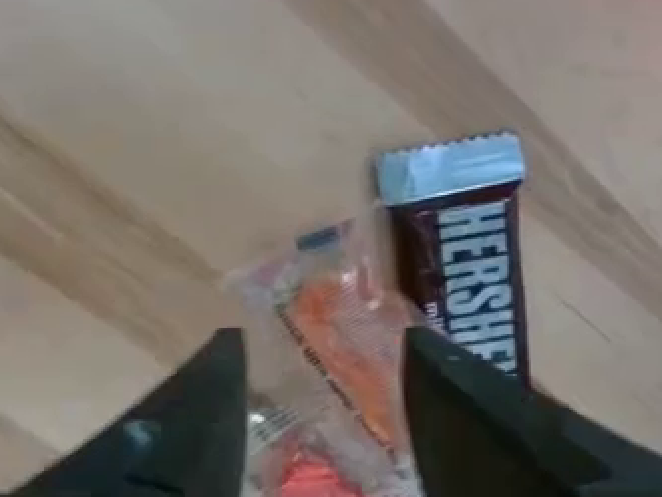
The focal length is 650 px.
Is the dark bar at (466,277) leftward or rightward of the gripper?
right
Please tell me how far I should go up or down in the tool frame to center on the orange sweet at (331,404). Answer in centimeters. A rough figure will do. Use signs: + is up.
-3
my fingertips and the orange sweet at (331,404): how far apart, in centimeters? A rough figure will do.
5
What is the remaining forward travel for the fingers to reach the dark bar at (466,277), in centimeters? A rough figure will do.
4
